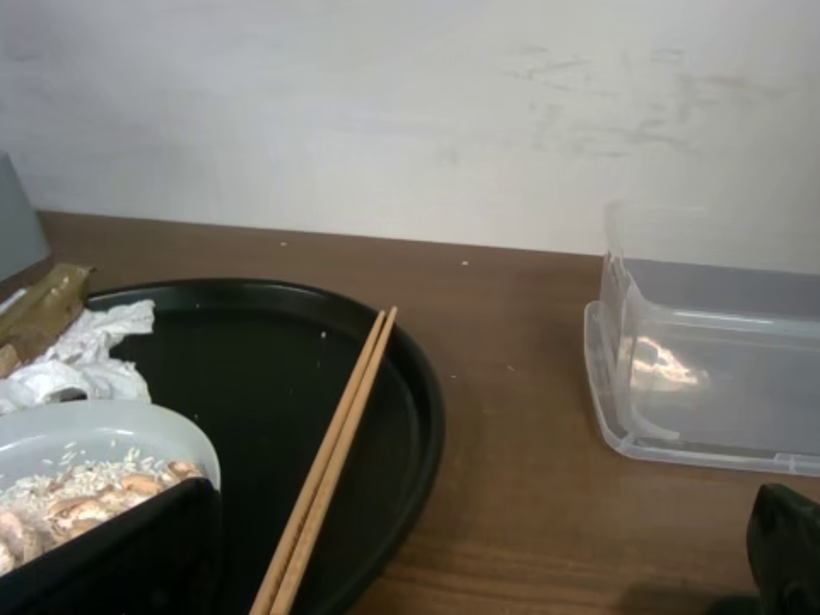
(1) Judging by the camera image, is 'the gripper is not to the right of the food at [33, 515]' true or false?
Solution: False.
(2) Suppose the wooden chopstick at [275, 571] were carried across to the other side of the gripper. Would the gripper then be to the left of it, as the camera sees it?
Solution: Yes.
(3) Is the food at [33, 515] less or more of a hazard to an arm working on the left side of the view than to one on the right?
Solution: More.
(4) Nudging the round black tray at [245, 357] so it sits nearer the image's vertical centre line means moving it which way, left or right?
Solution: Right.
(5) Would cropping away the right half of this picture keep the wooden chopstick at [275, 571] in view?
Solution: Yes.
